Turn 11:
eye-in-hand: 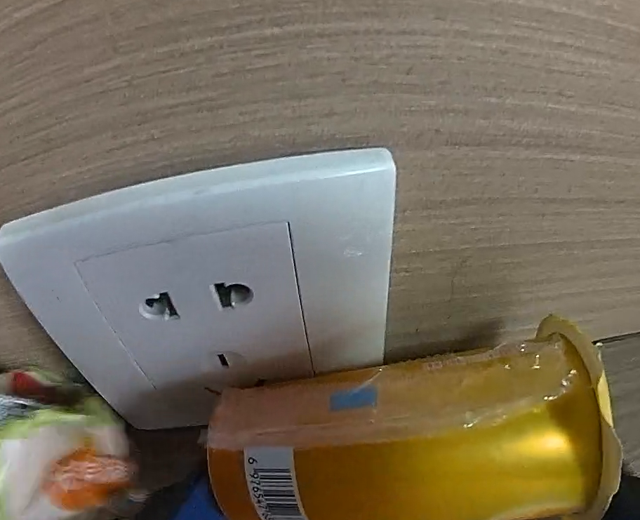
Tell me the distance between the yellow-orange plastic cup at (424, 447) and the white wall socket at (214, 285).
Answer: 5.4 cm
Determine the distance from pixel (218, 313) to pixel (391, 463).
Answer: 4.9 cm
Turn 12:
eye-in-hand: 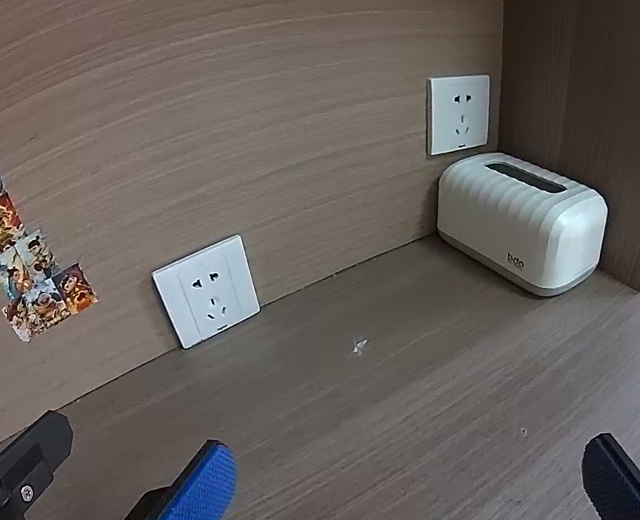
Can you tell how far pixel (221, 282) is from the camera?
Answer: 37.7 cm
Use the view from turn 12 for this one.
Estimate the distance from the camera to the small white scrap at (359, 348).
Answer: 35.3 cm
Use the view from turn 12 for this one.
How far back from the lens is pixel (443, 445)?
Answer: 25.8 cm
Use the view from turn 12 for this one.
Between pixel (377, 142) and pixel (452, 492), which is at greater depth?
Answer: pixel (377, 142)
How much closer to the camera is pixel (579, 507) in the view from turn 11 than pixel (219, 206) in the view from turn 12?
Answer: 28.6 cm
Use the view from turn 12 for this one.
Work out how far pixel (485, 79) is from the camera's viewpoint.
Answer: 41.7 cm
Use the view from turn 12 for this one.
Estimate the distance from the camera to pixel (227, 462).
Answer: 10.2 cm
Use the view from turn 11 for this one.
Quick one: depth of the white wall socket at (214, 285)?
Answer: 8.8 cm
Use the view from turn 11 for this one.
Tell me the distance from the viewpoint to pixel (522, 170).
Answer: 8.3 cm
